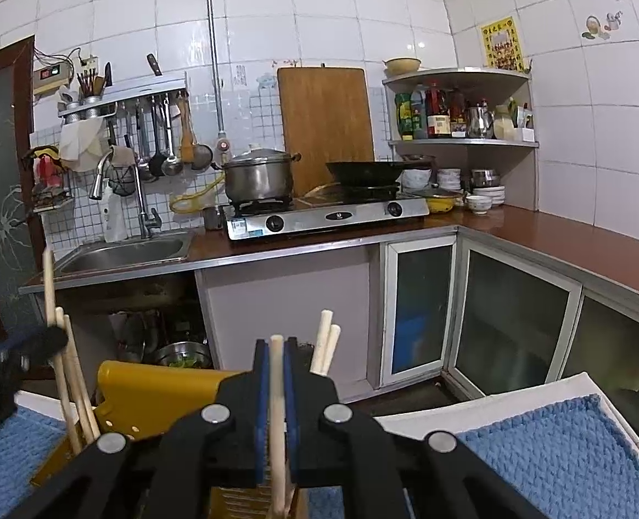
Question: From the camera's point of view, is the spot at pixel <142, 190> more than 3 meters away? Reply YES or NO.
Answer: NO

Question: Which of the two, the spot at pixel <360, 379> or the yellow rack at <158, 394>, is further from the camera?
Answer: spot at pixel <360, 379>

